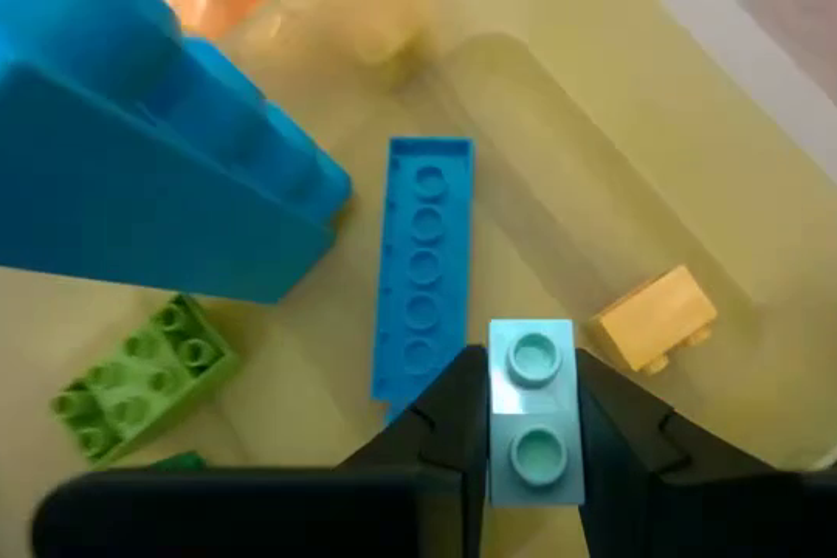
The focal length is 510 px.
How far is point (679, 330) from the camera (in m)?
0.155
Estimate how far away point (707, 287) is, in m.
0.188
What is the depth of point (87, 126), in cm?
8.8
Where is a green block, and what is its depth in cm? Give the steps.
Pixel: (130, 380)
Edge pixels: (71, 435), (213, 327)
Apparent span = √((213 − 71)² + (435 − 327)²) = 178 px
Real span ≈ 6.2 cm
Distance = focal length × real span / apparent span = 510 × 6.2 / 178 = 17.8 cm
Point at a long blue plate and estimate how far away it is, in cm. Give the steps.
Pixel: (419, 254)
Edge pixels: (378, 276), (468, 282)
Apparent span = √((468 − 378)² + (282 − 276)²) = 90 px
Real span ≈ 3.2 cm
Distance = focal length × real span / apparent span = 510 × 3.2 / 90 = 18.1 cm
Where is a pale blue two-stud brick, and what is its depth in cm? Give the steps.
Pixel: (533, 406)
Edge pixels: (536, 320), (536, 507)
Apparent span = 507 − 320 = 187 px
Real span ≈ 3.3 cm
Distance = focal length × real span / apparent span = 510 × 3.3 / 187 = 9.0 cm
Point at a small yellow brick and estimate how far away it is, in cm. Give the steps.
Pixel: (656, 316)
Edge pixels: (630, 291), (672, 350)
Apparent span = √((672 − 630)² + (350 − 291)²) = 72 px
Real span ≈ 2.2 cm
Distance = focal length × real span / apparent span = 510 × 2.2 / 72 = 15.6 cm
